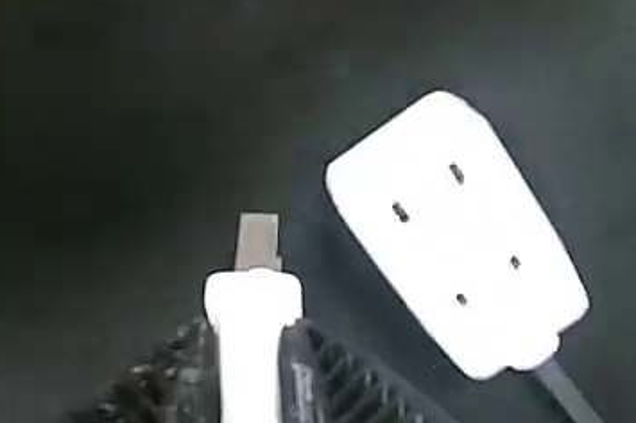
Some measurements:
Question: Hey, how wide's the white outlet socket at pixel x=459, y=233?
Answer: 32 mm

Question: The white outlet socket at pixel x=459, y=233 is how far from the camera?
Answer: 145 mm

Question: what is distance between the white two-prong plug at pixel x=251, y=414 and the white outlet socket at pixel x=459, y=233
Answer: 50 mm

